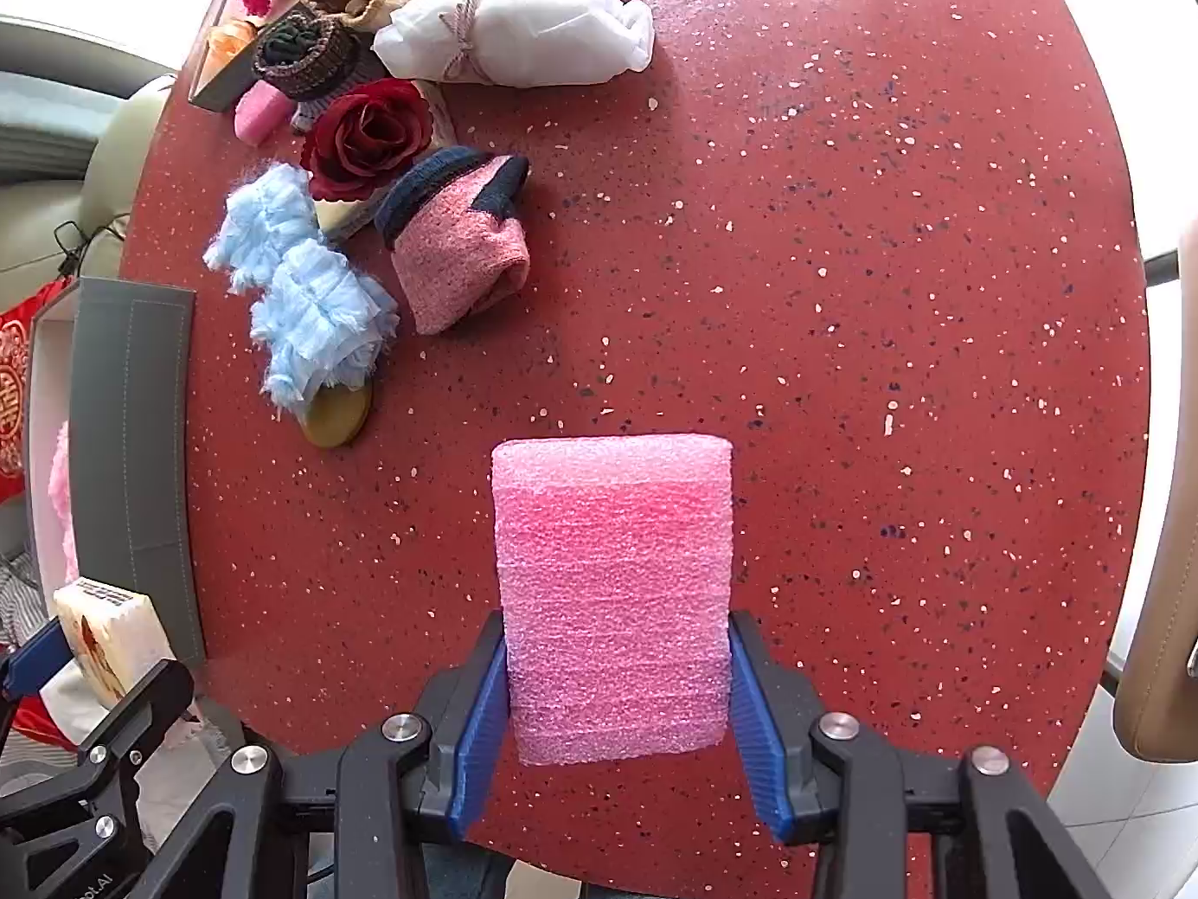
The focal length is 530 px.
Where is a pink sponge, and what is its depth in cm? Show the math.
Position in the image: (614, 531)
Endpoints: (501, 603), (729, 594)
Apparent span = √((729 − 501)² + (603 − 594)²) = 228 px
Real span ≈ 4.5 cm
Distance = focal length × real span / apparent span = 530 × 4.5 / 228 = 10.5 cm
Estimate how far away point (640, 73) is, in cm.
17.4
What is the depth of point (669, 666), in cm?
10.2
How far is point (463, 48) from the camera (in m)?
0.148
